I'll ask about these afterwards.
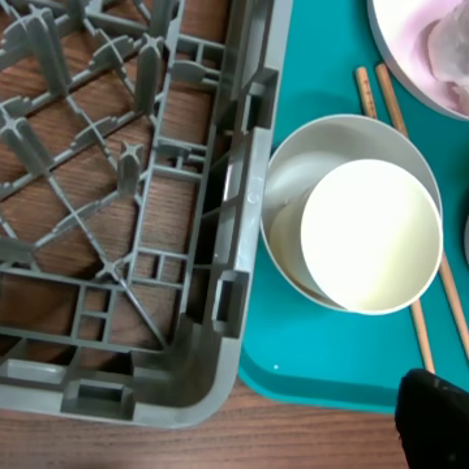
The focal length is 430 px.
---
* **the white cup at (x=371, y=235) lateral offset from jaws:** 8.8 cm right.
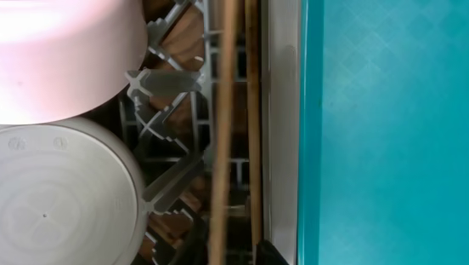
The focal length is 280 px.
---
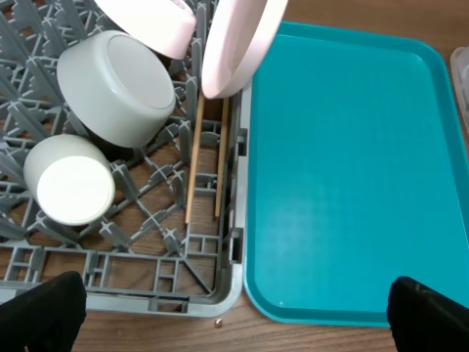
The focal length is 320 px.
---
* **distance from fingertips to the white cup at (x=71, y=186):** 19.8 cm.
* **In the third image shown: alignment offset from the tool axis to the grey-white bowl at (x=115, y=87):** 10.5 cm left, then 2.2 cm up.
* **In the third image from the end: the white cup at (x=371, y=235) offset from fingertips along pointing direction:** 12.0 cm.
